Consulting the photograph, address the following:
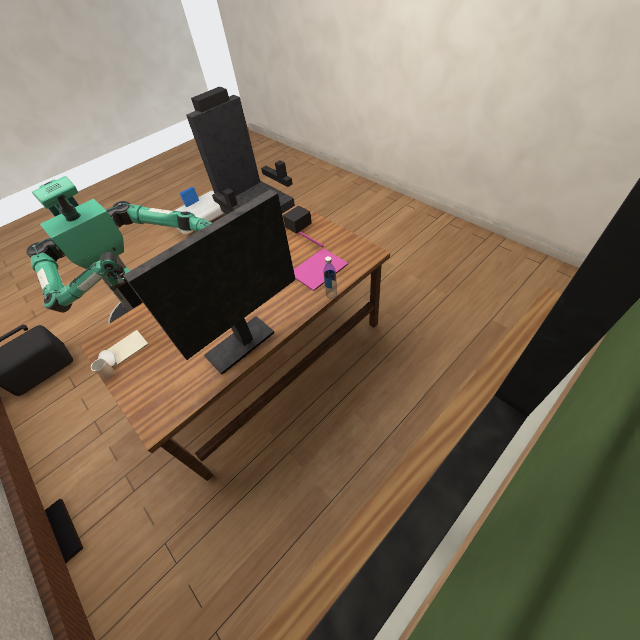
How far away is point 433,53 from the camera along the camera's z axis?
9.185ft

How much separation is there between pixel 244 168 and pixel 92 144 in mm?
3427

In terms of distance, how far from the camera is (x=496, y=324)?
8.766 feet

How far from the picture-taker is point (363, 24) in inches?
120.83

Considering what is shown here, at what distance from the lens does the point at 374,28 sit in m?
3.020

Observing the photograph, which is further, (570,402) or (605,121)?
(605,121)

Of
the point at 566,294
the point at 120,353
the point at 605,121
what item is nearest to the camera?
the point at 566,294

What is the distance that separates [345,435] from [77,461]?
1.780 m

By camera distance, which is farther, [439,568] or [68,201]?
[68,201]

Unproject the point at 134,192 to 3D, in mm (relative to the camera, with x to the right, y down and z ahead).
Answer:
(-2345, -1611, 4400)

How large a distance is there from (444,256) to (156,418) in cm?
266.8

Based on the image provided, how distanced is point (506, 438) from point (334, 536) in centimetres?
168.3

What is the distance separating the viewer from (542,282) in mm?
2888

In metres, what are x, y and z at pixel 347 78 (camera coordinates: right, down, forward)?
(0.278, -2.440, 3.518)

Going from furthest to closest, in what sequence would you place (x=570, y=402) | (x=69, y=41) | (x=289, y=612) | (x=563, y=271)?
(x=69, y=41), (x=563, y=271), (x=570, y=402), (x=289, y=612)

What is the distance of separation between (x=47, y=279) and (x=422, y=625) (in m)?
2.236

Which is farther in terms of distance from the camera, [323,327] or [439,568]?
[323,327]

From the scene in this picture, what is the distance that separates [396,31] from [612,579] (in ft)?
12.121

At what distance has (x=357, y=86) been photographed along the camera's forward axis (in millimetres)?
3490

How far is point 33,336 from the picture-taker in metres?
2.625

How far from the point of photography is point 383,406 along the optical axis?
2.347 metres

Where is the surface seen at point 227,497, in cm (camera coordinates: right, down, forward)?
(-55.3, 106.2, 208.2)

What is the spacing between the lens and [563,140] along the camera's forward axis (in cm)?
252.1
